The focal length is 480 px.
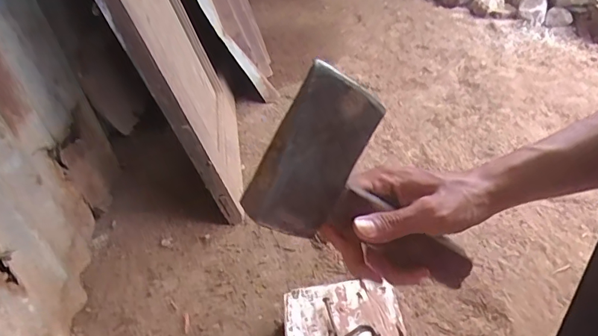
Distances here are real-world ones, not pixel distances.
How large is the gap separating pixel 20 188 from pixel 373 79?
0.788 meters

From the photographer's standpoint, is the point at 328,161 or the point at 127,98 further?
the point at 127,98

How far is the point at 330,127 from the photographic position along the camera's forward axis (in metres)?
0.310

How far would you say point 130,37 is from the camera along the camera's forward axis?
0.585m

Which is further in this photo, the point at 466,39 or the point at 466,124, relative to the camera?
the point at 466,39

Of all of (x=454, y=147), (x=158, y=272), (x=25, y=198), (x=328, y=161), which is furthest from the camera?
(x=454, y=147)

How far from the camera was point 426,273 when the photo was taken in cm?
39.2

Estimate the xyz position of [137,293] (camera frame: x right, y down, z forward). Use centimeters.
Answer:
(-23.4, 18.3, 69.4)

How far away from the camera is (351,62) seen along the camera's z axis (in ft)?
3.909

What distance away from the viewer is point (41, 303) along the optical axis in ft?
1.934

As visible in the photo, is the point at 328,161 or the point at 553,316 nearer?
the point at 328,161

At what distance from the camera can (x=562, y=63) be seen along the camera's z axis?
104.1cm

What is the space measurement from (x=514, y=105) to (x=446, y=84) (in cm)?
15.5

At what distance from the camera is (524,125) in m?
0.910

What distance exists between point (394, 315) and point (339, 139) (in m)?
0.324

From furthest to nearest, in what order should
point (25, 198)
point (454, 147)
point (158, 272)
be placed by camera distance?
point (454, 147) > point (158, 272) > point (25, 198)

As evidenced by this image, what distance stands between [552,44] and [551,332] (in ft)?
2.555

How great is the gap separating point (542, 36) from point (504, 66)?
0.187 m

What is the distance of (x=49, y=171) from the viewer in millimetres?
675

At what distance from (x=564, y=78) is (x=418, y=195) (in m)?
0.785

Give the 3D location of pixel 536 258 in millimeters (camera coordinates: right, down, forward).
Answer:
(337, 129, 679)

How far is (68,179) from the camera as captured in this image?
0.730 m

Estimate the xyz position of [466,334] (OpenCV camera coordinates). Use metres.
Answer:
(0.211, 0.210, 0.600)
